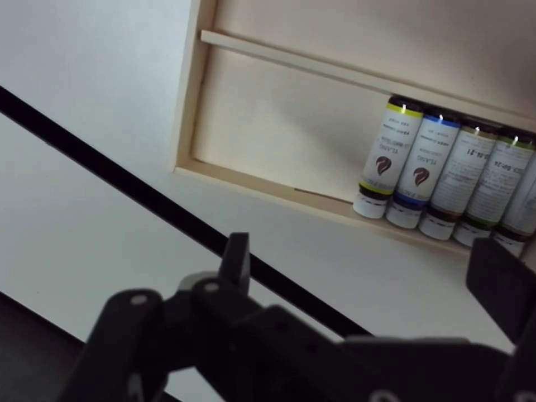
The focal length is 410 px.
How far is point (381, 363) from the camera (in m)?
0.088
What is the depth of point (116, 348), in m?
0.089
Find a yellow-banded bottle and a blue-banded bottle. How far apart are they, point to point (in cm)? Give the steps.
Yellow-banded bottle: at (389, 151), depth ~ 26.1 cm
Blue-banded bottle: at (423, 159), depth ~ 26.1 cm
Difference across the image ~ 2.2 cm
Depth difference = 26.1 - 26.1 = 0.0 cm
Distance = sqrt(difference across the image**2 + depth difference**2) = sqrt(2.2**2 + 0.0**2) = 2.2 cm
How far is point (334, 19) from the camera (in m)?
0.258
